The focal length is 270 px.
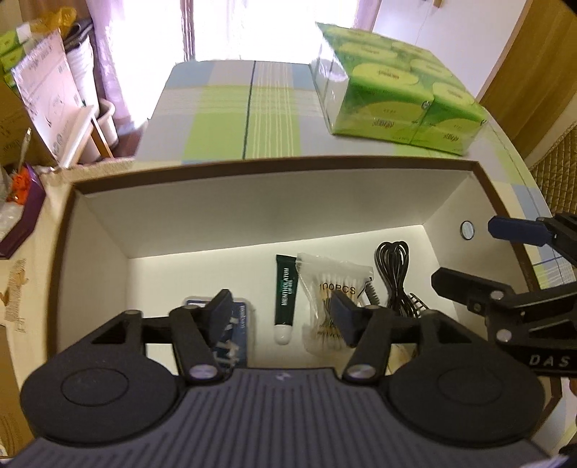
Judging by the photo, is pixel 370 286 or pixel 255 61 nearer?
pixel 370 286

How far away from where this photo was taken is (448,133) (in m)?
0.341

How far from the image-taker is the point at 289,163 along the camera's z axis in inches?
6.60

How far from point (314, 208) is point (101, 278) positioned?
17.9cm

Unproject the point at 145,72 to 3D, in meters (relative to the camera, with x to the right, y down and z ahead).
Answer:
(-0.697, -0.806, 1.050)

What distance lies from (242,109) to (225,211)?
23.0 cm

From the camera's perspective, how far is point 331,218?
0.240 metres

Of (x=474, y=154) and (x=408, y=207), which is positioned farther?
(x=474, y=154)

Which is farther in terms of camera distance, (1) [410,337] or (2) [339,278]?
(2) [339,278]

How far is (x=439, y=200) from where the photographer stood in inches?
9.95

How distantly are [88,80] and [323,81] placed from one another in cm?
111.4

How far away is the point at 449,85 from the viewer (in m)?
0.332

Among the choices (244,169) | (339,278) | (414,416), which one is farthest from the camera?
(339,278)

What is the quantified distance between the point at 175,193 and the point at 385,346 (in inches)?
5.99

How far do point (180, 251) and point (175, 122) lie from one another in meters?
0.201

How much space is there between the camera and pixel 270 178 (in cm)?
17.5

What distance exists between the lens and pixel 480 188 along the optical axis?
0.670 ft

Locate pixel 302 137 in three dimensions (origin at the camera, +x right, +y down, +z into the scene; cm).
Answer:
(2.4, -12.8, 34.7)

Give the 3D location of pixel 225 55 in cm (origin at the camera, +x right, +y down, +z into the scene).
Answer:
(-29.4, -88.2, 110.8)

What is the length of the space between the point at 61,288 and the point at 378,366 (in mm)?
157

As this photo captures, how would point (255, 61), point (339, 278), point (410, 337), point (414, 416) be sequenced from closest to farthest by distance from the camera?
1. point (414, 416)
2. point (410, 337)
3. point (339, 278)
4. point (255, 61)

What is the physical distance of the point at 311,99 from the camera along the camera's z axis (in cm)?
39.5

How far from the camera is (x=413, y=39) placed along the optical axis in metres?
0.751
